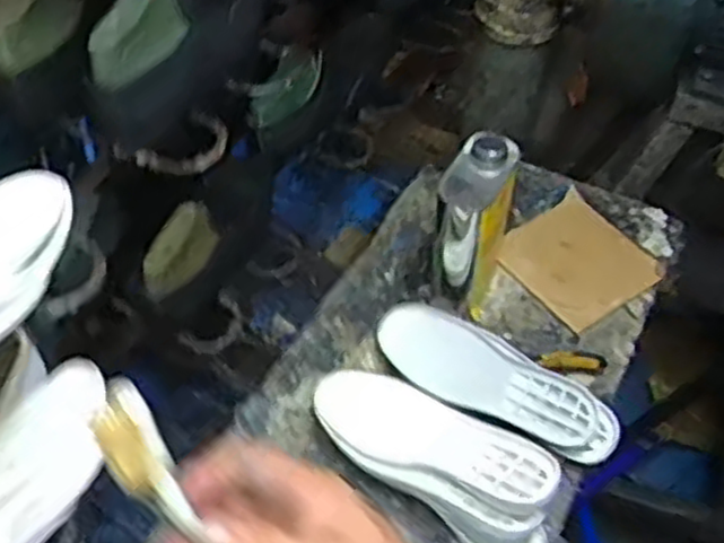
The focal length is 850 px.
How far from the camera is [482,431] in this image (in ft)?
2.600

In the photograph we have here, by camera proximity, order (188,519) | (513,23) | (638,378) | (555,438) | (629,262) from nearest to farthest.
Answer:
(188,519), (555,438), (629,262), (513,23), (638,378)

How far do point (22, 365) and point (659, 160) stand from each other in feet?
2.605

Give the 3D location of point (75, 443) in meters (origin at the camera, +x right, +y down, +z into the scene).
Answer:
(-0.264, 0.158, 0.791)

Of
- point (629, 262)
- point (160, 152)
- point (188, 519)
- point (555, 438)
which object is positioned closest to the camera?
point (188, 519)

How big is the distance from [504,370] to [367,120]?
0.904 meters

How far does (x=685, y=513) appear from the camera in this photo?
1.356 m

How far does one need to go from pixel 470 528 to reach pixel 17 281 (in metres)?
0.440

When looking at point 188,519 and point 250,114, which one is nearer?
point 188,519

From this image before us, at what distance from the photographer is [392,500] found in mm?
818

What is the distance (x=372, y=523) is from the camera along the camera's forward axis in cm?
42.4

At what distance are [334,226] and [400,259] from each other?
0.763 m

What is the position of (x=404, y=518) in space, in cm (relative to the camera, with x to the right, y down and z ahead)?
(4.1, 23.8, 82.0)

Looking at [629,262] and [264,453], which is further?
[629,262]

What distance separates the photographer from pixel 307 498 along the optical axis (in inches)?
16.86

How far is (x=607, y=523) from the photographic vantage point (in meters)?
1.400

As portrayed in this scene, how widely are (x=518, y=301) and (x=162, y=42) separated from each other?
502 millimetres

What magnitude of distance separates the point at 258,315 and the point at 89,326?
0.544 m

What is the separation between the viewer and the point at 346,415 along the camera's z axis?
2.741 feet

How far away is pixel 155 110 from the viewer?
0.723 metres

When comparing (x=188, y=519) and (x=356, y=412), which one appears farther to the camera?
(x=356, y=412)

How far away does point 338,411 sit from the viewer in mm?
840

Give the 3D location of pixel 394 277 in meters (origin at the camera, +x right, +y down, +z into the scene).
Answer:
(0.039, 0.007, 1.009)
